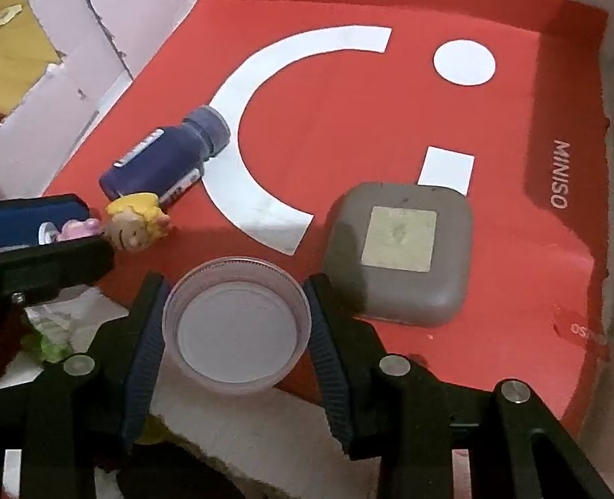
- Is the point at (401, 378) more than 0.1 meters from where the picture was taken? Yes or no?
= No
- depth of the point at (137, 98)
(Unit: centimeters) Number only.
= 20.7
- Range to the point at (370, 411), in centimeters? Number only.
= 7.9
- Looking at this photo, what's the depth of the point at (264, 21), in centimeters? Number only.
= 21.8
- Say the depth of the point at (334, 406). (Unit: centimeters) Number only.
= 8.6
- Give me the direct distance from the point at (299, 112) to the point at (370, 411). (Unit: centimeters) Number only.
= 14.4
